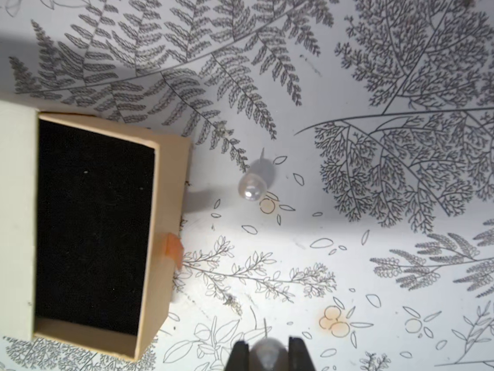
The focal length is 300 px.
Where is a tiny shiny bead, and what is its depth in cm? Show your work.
Location: (268, 353)
Opposite edges: (249, 363), (287, 363)
Span in pixels = 287 - 249 = 38 px
True span ≈ 1.1 cm
Distance = focal length × true span / span in pixels = 300 × 1.1 / 38 = 8.7 cm
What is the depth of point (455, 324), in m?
0.149
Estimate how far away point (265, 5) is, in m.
0.126
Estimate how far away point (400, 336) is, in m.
0.152
